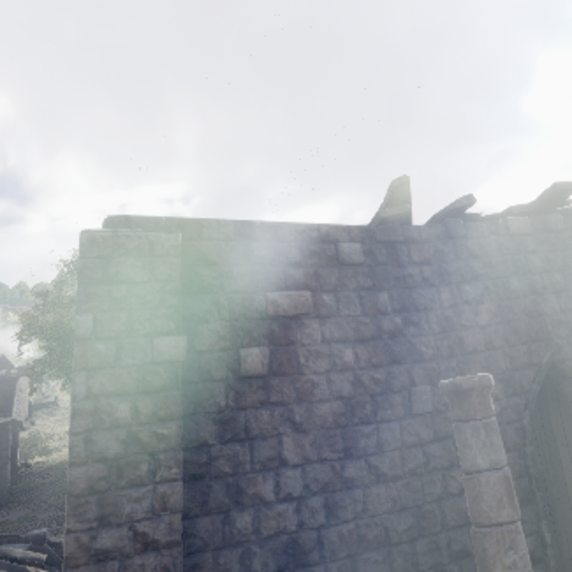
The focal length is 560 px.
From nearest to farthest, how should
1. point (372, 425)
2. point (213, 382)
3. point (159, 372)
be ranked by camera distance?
point (159, 372)
point (213, 382)
point (372, 425)

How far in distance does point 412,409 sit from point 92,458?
466 cm

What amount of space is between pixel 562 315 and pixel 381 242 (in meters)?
3.99

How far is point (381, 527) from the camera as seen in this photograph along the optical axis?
8.61 metres

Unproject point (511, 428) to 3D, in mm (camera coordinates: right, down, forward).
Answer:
(3878, 2404, 9663)

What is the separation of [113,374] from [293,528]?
3.21 meters

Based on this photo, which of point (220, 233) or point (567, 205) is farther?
point (567, 205)

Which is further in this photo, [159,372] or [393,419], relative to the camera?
[393,419]

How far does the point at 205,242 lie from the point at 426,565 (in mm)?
5774

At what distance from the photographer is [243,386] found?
845cm

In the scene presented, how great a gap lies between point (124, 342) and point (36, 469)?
2703 cm

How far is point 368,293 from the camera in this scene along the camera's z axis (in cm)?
947

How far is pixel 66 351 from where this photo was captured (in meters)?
22.0

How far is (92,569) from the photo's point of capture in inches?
284

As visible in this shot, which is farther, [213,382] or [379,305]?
[379,305]

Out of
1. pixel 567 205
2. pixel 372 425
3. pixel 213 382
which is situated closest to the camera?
pixel 213 382

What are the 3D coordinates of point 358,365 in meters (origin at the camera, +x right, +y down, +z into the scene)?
(1.18, 1.22, 9.09)

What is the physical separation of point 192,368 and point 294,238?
2.58 meters

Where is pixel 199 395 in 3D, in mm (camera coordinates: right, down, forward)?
(-1140, 1455, 8232)

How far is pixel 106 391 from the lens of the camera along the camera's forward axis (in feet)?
24.9

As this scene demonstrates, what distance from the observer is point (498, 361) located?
9925mm

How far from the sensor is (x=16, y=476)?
29765 mm

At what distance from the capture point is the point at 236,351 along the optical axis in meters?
8.54
